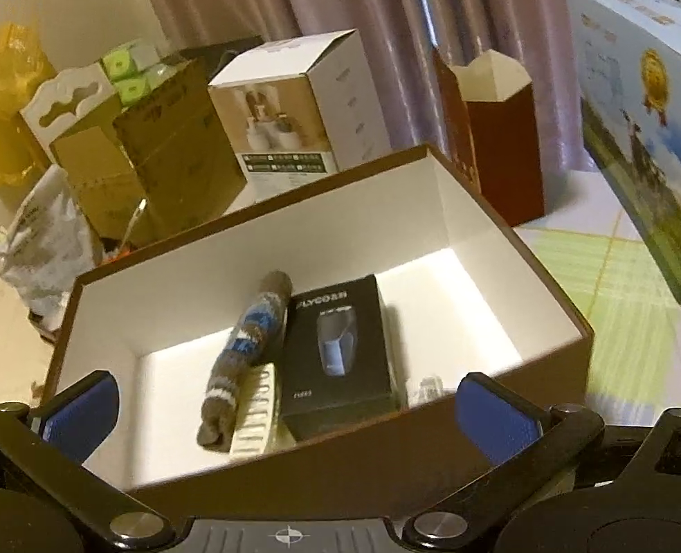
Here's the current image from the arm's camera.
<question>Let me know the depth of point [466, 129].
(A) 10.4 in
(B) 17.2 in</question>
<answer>(B) 17.2 in</answer>
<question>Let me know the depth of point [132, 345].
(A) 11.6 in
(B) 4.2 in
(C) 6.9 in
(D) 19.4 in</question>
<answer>(D) 19.4 in</answer>
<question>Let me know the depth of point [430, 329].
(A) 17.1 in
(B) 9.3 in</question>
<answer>(A) 17.1 in</answer>
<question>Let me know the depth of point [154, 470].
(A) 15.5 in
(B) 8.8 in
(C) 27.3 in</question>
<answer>(A) 15.5 in</answer>
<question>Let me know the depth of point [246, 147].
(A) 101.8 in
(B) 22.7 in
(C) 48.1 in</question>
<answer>(B) 22.7 in</answer>
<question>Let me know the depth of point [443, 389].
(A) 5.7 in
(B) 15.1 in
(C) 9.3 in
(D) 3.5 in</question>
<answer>(B) 15.1 in</answer>
